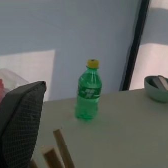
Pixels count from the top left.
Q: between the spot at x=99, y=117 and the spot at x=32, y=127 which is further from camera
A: the spot at x=99, y=117
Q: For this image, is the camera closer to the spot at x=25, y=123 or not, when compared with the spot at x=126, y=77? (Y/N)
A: Y
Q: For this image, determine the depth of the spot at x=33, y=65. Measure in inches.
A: ~31 inches
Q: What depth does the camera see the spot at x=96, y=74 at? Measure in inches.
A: ~20 inches
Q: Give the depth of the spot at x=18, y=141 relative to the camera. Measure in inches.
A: ~3 inches
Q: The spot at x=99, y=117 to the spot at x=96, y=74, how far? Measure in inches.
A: ~5 inches
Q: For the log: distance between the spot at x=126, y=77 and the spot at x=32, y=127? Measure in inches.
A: ~39 inches
